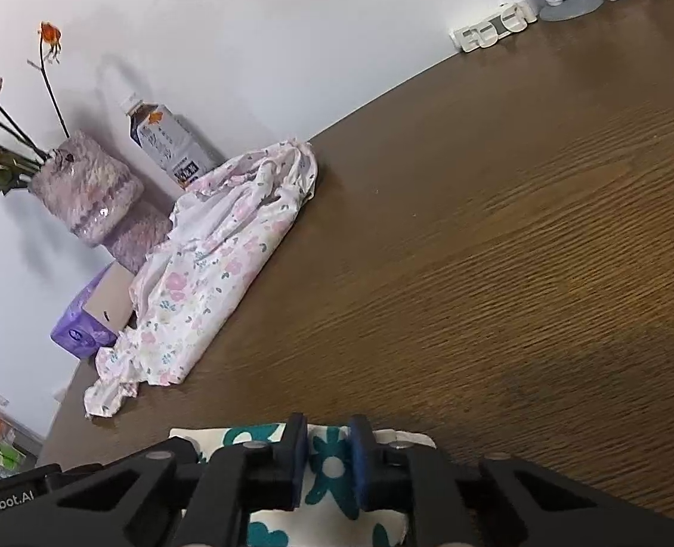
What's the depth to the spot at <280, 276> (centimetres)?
The depth is 36.6 centimetres.
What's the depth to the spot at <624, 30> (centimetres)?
The depth is 30.4 centimetres.
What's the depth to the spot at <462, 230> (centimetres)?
The depth is 26.2 centimetres.
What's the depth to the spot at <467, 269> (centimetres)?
The depth is 23.8 centimetres.
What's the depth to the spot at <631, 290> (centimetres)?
The depth is 16.3 centimetres.
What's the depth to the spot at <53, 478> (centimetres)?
The depth is 13.4 centimetres.
